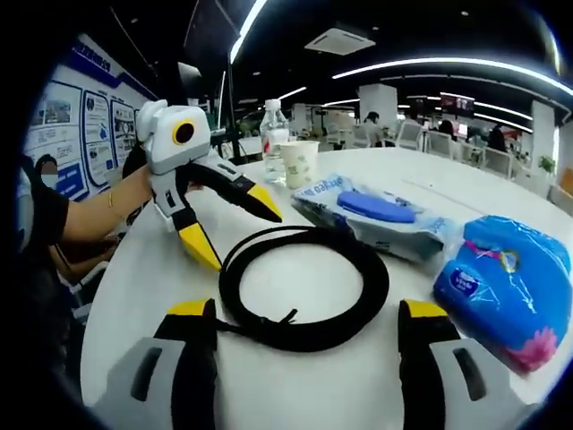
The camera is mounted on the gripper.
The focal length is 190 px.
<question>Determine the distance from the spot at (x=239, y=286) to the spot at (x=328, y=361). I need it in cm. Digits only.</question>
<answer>9.3</answer>
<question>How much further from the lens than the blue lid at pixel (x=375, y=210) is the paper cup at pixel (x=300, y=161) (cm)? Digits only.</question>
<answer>10.6</answer>
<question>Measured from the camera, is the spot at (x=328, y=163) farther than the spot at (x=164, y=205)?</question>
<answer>Yes.</answer>
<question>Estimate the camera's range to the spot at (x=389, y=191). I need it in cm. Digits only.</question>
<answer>31.6</answer>
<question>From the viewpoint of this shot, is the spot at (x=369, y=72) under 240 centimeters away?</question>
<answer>No.</answer>
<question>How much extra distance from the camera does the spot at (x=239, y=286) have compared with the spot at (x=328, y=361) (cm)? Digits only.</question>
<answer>5.8</answer>
